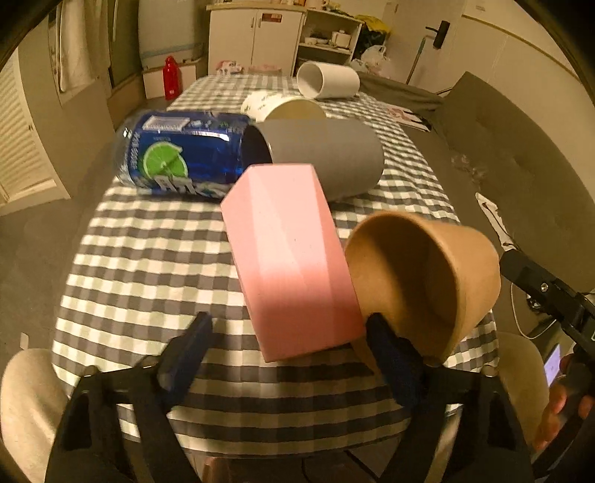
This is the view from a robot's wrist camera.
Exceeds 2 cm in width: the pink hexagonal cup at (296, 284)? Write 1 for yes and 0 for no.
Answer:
1
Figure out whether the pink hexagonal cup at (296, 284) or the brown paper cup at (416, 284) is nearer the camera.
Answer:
the pink hexagonal cup
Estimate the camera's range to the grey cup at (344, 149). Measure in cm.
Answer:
about 13.6 cm
